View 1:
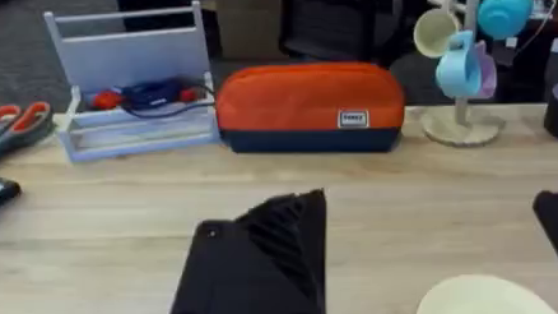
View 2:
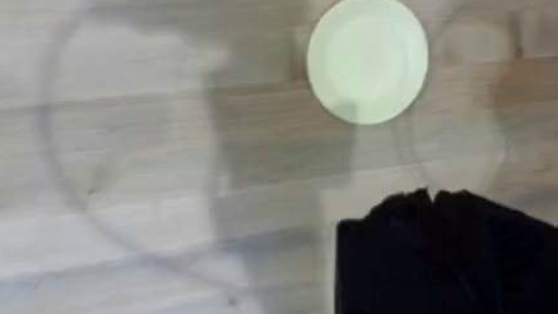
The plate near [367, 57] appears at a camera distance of 41.8 cm.
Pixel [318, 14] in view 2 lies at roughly 41.0 cm from the camera.
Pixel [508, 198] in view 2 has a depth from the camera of 47.3 cm.
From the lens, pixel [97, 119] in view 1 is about 61.2 cm away.
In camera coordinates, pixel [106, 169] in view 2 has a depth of 40.7 cm.
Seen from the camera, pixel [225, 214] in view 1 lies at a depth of 49.0 cm.
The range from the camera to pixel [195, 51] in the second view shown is 40.0 cm.
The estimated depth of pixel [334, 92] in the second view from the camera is 42.1 cm.
